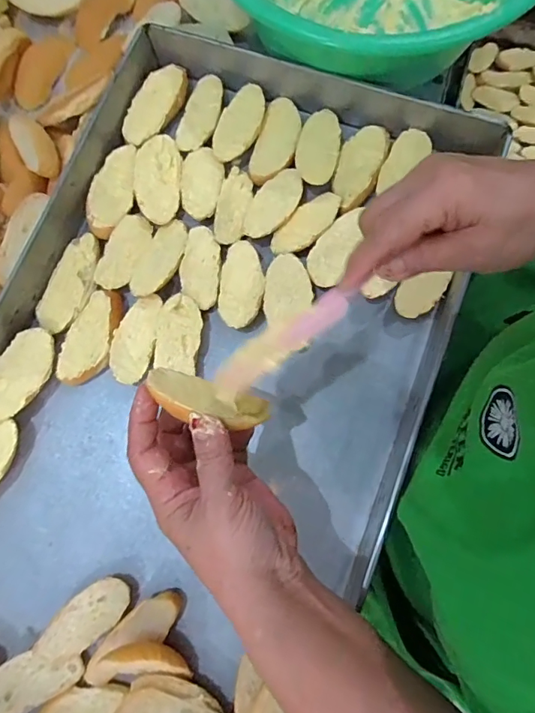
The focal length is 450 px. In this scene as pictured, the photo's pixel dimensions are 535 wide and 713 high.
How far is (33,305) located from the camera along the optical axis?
0.41 metres

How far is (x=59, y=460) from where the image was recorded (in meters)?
0.41

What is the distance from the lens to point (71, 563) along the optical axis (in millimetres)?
395

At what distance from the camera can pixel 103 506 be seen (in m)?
0.40

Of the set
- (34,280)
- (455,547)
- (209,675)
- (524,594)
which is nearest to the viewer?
(524,594)

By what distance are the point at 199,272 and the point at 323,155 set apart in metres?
0.16

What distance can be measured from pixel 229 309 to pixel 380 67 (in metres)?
0.24

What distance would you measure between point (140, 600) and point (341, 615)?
18.9 centimetres

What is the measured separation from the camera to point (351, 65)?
377mm

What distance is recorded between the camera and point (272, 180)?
41.9cm

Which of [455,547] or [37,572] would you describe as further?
[37,572]

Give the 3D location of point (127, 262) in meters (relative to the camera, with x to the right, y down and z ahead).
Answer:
(-0.129, -0.089, 0.414)

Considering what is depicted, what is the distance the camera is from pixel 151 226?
0.43 meters

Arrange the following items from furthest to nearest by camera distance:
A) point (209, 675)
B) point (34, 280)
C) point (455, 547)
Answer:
1. point (34, 280)
2. point (209, 675)
3. point (455, 547)

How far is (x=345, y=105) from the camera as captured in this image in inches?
16.37

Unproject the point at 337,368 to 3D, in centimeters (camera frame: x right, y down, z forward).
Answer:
(6.3, 1.0, 40.6)

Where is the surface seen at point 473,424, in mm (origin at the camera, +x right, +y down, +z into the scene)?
(116, 38, 256)

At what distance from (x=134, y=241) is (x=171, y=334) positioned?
101 millimetres

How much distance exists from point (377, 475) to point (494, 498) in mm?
169

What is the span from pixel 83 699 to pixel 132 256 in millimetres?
362

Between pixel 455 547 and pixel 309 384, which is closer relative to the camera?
pixel 455 547

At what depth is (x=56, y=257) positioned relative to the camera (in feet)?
1.40
